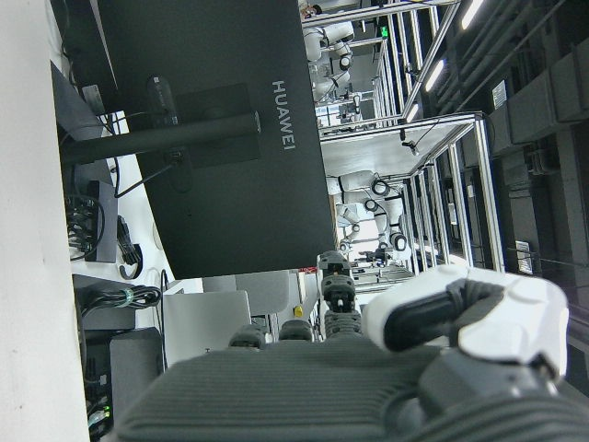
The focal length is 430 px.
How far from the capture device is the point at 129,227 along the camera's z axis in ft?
2.763

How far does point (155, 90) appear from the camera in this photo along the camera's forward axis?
0.694 meters

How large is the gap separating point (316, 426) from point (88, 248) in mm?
683

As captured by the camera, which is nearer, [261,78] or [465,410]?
[465,410]

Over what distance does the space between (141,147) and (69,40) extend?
26.5 centimetres

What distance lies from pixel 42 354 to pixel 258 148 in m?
0.405

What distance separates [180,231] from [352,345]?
706mm

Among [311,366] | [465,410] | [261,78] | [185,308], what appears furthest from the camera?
[185,308]

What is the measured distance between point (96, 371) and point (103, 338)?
52 millimetres

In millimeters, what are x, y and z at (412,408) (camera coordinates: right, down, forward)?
(22, 35, 81)

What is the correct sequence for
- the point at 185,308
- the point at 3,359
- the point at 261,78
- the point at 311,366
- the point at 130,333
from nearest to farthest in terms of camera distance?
1. the point at 311,366
2. the point at 3,359
3. the point at 261,78
4. the point at 130,333
5. the point at 185,308

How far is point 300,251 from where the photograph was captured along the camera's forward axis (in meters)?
0.736

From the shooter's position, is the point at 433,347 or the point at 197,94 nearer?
the point at 433,347

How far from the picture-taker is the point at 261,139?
684 mm

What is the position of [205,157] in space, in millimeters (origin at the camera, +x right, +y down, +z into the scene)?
(-150, -110, 711)

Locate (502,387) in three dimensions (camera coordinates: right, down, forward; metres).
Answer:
(0.035, 0.028, 0.072)

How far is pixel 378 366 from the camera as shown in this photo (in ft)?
0.315

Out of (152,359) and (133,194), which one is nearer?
(152,359)

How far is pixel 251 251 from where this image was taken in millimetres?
754

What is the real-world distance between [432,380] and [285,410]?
1.14 inches

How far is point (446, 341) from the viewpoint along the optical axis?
10.1cm

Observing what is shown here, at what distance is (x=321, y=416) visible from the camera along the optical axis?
0.267 feet

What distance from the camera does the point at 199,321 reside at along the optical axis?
3.079 ft
